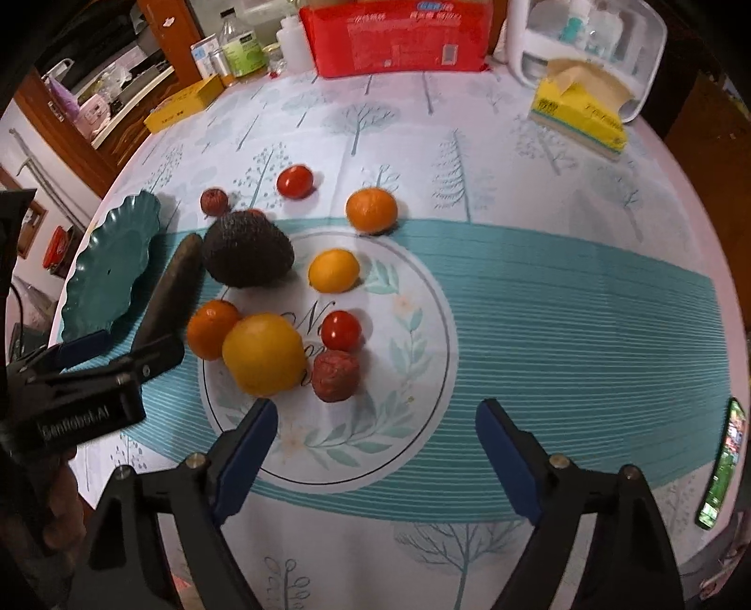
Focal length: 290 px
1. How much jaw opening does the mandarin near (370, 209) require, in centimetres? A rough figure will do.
approx. 4 cm
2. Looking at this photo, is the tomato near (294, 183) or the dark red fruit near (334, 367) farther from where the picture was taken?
the tomato
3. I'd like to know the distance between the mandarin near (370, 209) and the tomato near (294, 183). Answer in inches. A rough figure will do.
approx. 3 in
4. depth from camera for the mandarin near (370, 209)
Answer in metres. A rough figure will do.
approx. 0.19 m
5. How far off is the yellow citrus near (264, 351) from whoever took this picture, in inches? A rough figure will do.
approx. 6 in
